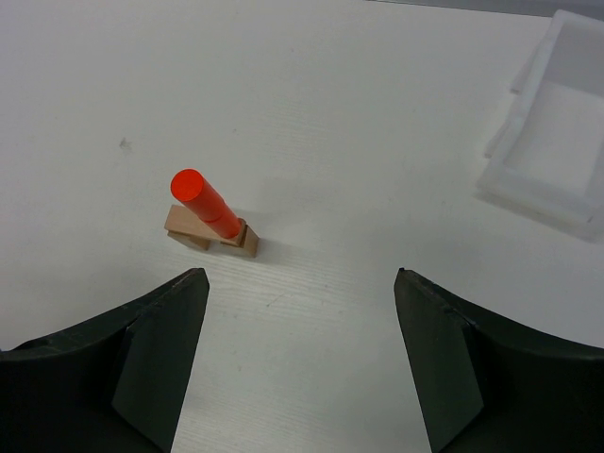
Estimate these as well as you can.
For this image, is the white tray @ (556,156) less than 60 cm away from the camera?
yep
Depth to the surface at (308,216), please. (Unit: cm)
40.8
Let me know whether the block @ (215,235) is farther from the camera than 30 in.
nope
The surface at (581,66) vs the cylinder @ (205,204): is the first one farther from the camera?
yep
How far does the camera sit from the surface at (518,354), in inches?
2.5
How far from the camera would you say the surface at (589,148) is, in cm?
39.2
